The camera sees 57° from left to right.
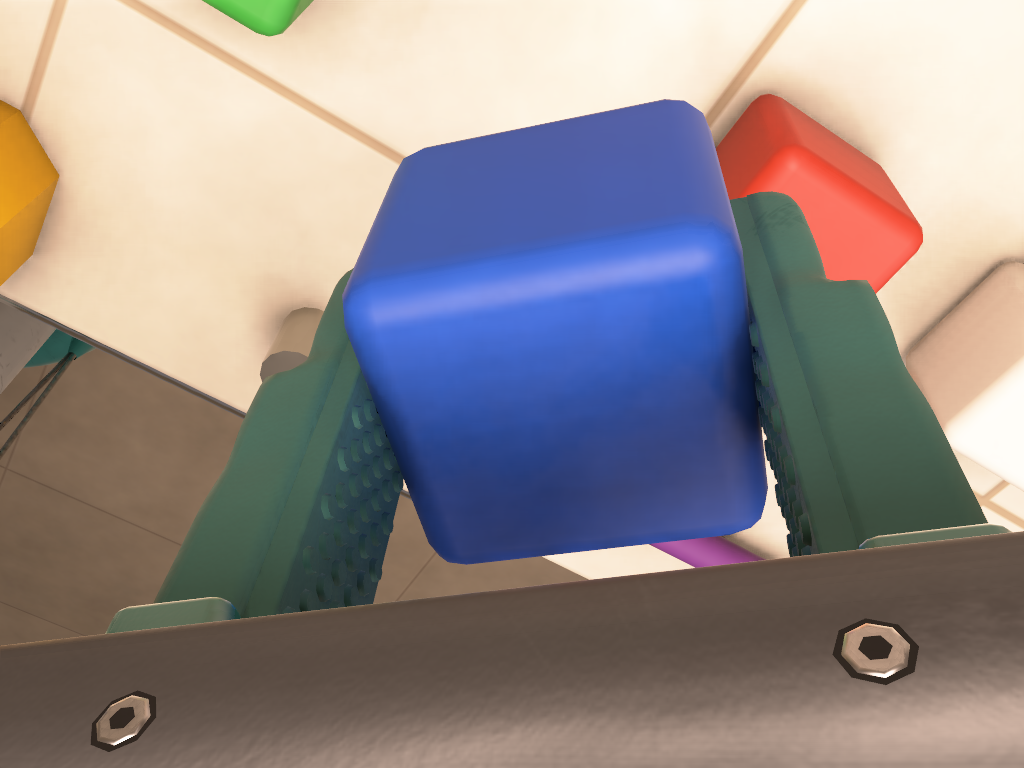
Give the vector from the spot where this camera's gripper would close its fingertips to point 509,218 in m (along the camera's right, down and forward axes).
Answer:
(-0.009, -0.005, -0.032)

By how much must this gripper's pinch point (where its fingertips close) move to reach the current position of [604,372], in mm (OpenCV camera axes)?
(2, 14, -35)

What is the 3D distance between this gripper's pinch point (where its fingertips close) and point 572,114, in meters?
0.15

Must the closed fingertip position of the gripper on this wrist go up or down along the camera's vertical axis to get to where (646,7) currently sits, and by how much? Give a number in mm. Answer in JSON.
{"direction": "up", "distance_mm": 91}

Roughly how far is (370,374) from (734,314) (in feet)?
0.15

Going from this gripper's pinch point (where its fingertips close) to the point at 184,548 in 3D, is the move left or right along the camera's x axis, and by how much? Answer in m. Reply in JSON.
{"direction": "left", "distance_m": 0.044}

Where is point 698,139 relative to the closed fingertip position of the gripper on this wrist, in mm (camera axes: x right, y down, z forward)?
(16, -17, -22)

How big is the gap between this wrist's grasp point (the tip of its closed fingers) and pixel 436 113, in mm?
157

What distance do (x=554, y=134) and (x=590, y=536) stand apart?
59 mm

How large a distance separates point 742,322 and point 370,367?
46mm

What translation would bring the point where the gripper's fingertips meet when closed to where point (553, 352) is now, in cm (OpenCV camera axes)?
(-0.4, 1.2, -3.6)

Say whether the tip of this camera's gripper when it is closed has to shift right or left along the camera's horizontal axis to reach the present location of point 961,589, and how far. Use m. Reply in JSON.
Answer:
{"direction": "right", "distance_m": 0.019}

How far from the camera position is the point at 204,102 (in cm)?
29.3

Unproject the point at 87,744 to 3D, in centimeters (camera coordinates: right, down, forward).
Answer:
(-2.9, 2.5, 6.5)

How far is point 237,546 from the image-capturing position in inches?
3.90

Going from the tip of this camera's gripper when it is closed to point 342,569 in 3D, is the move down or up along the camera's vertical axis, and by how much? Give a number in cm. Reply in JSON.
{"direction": "down", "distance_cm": 3.7}

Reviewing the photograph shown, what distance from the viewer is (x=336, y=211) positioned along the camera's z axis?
31.1cm

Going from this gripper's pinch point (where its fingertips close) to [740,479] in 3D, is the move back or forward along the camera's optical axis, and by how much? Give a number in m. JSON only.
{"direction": "back", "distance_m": 0.026}

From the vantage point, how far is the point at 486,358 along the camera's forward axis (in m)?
0.12

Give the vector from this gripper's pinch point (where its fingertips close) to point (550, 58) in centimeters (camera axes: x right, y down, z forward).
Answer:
(0.2, -8.0, 12.7)
